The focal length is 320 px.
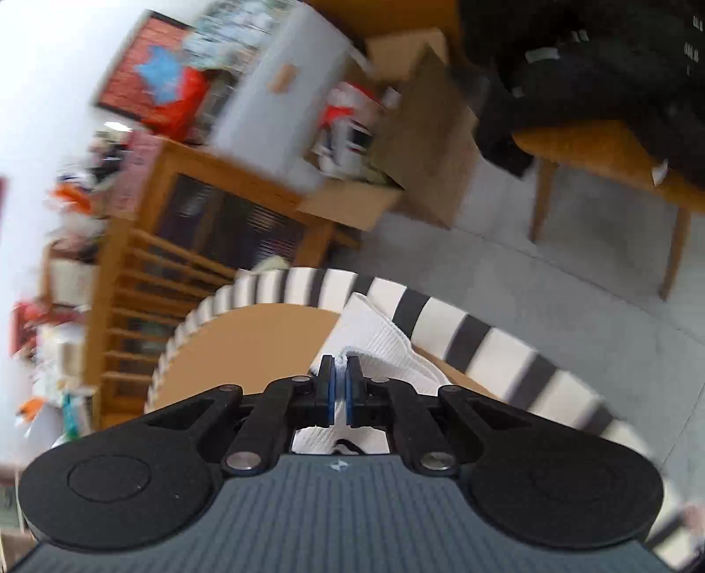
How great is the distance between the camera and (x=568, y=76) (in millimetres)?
293

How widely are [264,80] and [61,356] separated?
91.8 cm

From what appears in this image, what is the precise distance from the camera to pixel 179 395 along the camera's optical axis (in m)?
0.416

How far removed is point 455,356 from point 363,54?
1.070 metres

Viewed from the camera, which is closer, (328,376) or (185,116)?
(328,376)

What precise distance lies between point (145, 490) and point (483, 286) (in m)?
0.935

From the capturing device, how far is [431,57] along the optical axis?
64.9cm

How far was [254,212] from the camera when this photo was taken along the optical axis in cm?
89.6

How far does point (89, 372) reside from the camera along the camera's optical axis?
2.034 ft

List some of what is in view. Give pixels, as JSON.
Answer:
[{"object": "wooden chair", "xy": [617, 176]}]

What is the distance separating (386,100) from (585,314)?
82.0 cm

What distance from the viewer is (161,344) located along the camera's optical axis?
0.768 metres

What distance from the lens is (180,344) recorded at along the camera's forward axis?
1.427 feet

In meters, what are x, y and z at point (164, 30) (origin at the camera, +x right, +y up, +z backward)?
(-0.584, 0.855, -0.727)

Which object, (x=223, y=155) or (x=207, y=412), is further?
(x=223, y=155)

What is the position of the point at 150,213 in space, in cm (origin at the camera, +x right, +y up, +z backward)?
(-43.7, 17.0, -65.8)

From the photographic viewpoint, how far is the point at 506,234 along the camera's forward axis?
33.12 inches

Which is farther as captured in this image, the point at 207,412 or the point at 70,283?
the point at 70,283
